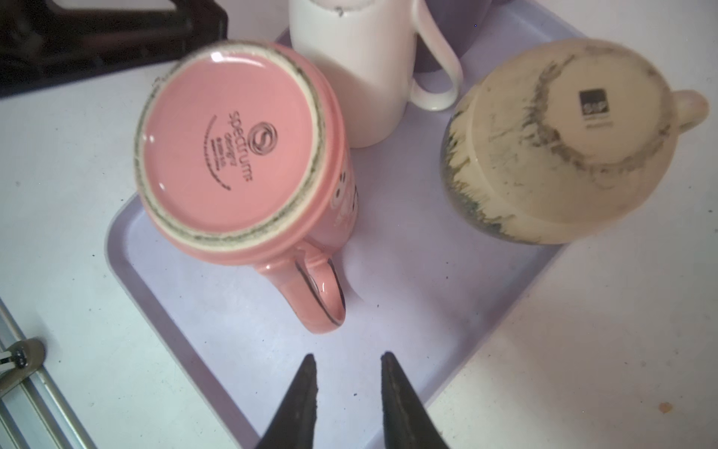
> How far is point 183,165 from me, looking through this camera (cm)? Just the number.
9.6
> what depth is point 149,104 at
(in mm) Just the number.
99
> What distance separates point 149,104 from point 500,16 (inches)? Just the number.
10.3
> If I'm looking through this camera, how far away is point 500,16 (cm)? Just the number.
20.9
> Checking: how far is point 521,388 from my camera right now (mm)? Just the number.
175
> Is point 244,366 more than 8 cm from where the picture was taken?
yes
